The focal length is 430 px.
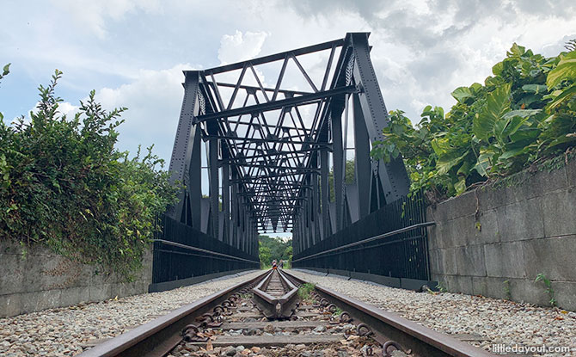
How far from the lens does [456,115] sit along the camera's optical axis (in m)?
8.20

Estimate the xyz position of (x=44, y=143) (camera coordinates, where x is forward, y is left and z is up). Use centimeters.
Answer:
(523, 297, 43)

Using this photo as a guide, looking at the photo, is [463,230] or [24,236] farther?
[463,230]

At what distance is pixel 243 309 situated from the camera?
5602 mm

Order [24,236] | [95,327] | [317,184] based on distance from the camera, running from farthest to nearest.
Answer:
1. [317,184]
2. [24,236]
3. [95,327]

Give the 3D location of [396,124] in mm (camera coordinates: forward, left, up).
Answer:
(8750, -2219, 1105)

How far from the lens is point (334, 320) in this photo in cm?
427

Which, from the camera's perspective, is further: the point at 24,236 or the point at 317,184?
the point at 317,184

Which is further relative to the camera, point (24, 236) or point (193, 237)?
point (193, 237)

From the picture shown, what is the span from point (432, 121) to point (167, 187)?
661cm

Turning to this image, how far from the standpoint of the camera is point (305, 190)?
133ft

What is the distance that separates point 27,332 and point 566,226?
4.86 metres

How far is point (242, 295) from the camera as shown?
798cm

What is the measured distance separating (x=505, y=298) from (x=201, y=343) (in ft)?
12.0

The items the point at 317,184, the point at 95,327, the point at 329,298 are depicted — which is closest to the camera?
the point at 95,327

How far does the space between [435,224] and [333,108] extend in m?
12.9

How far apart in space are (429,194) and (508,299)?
8.22ft

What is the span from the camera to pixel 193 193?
49.0 feet

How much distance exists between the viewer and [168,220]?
9422mm

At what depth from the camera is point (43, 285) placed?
16.2ft

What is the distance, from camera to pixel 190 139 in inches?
531

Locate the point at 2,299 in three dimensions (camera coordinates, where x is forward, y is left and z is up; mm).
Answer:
(4238, 2825, -1198)

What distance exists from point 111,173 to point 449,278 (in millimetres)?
5234
